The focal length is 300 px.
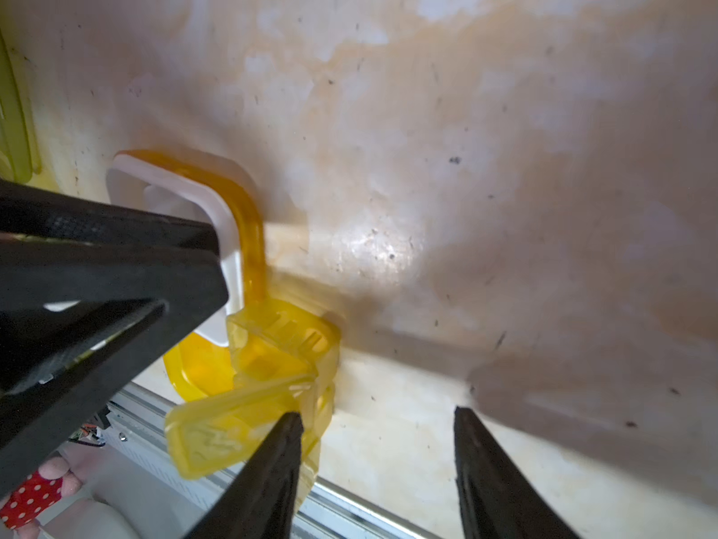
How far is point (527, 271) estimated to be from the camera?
0.252 feet

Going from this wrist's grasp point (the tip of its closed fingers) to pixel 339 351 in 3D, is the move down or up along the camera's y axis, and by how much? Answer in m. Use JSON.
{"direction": "up", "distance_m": 0.019}

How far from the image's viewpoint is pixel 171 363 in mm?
191

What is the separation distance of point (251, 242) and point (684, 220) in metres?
0.12

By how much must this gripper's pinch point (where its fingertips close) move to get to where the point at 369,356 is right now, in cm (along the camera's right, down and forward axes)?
(-0.1, -1.8, 2.1)

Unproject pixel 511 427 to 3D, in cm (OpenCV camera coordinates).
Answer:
(5.1, 4.9, 9.8)

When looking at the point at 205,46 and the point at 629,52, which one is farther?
the point at 205,46

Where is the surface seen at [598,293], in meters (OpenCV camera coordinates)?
(0.059, 0.005, 0.071)

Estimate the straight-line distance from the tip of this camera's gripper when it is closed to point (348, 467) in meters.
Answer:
0.07

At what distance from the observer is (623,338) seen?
72 millimetres

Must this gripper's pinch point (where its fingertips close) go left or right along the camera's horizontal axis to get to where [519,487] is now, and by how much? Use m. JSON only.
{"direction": "right", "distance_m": 0.031}

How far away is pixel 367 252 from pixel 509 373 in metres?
0.06

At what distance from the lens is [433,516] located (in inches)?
5.39

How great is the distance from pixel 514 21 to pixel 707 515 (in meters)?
0.13

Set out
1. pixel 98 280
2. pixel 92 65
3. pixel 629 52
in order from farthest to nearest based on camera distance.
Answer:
pixel 92 65 → pixel 98 280 → pixel 629 52

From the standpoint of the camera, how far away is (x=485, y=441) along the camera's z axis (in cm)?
8.2

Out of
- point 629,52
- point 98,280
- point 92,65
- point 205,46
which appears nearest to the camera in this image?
point 629,52

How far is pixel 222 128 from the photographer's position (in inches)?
4.21

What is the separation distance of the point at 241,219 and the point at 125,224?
3.4 cm

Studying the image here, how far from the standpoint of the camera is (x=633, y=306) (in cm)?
6.9

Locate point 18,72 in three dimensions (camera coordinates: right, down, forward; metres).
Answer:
(-0.165, -0.089, 0.154)

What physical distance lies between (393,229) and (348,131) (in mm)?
29

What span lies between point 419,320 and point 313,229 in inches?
1.82

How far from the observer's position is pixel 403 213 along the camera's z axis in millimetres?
87

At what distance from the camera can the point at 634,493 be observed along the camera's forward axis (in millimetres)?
87

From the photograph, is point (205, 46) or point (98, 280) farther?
point (205, 46)

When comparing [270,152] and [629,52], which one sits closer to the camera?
[629,52]
